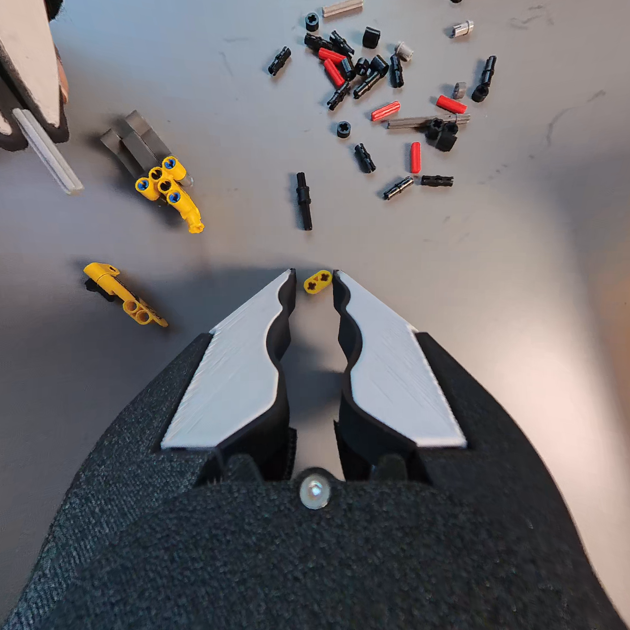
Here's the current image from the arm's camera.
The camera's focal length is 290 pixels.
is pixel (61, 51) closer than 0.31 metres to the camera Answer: Yes
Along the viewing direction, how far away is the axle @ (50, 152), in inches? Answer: 3.0 inches, roughly.
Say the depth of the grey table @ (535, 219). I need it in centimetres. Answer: 15.2 centimetres, roughly.
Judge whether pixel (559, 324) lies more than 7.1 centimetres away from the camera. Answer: Yes
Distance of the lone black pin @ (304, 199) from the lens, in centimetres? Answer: Approximately 15.0 centimetres.
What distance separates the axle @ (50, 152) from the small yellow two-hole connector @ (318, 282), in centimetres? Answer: About 10.7 centimetres apart.
